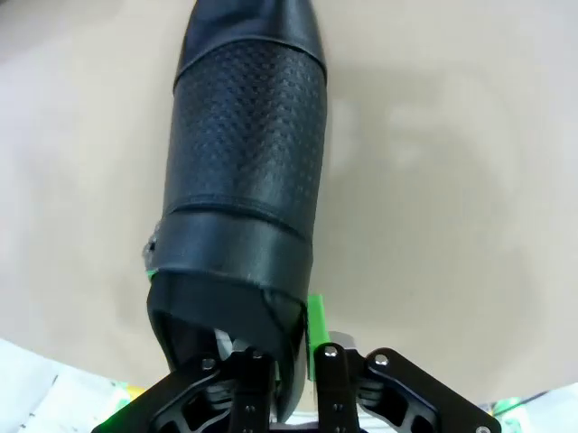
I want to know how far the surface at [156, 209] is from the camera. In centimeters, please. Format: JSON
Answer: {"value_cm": 21}
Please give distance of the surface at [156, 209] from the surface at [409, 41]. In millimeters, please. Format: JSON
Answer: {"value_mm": 193}
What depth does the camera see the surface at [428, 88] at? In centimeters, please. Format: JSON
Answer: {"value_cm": 17}
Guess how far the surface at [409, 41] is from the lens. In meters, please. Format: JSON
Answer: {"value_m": 0.16}
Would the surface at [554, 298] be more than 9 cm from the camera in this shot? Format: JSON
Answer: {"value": true}
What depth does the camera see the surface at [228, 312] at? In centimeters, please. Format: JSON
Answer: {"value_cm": 10}
